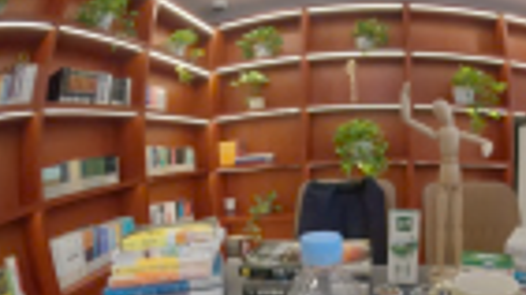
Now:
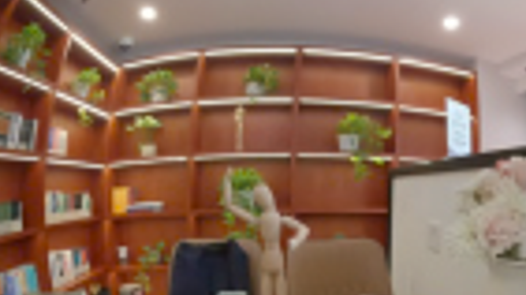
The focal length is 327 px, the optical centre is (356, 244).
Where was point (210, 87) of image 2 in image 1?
[317, 42]
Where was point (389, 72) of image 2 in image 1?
[497, 29]
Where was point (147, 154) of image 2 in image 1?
[255, 107]
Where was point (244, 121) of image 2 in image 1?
[356, 73]
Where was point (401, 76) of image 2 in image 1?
[508, 32]
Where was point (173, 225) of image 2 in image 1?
[286, 176]
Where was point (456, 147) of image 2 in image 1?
out of view
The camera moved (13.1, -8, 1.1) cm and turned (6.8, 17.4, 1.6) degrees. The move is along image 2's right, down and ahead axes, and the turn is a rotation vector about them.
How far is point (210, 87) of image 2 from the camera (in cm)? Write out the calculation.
Match in image 1: (317, 42)
Lens distortion: too large to triangulate
Depth ≈ 217.0 cm
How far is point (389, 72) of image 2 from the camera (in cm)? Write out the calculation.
Match in image 1: (497, 29)
Lens distortion: too large to triangulate
Depth ≈ 240.6 cm
